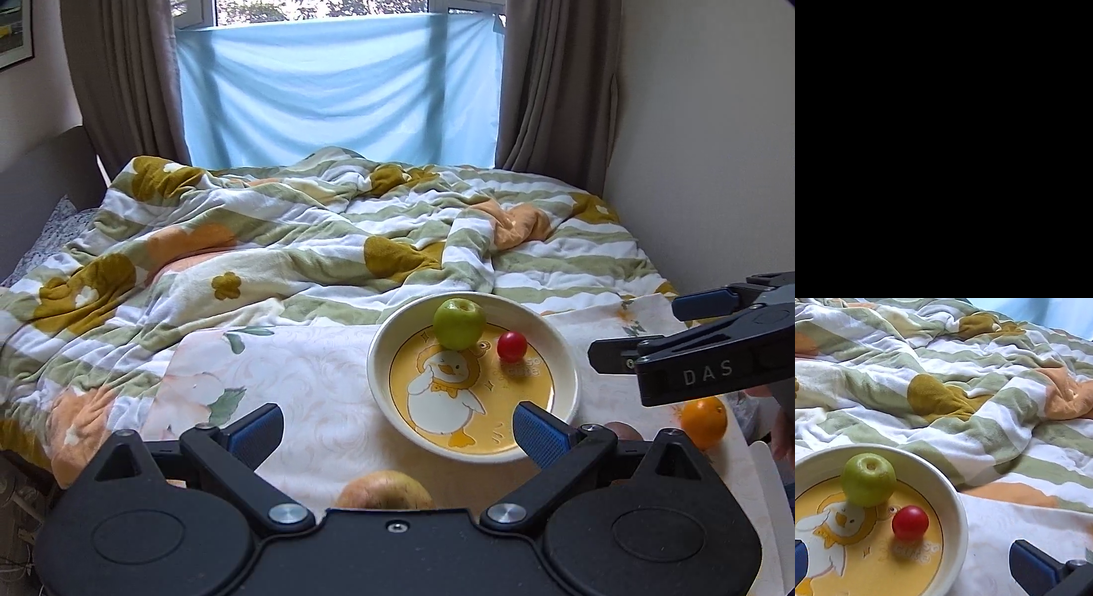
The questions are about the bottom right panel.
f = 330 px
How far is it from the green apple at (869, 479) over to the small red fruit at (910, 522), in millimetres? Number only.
52
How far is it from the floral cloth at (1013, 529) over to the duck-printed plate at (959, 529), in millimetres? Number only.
75
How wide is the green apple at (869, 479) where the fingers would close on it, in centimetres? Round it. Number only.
5
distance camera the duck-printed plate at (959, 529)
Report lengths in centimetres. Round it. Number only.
27
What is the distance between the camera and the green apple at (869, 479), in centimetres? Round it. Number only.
29
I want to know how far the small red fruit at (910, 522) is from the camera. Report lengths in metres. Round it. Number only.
0.28
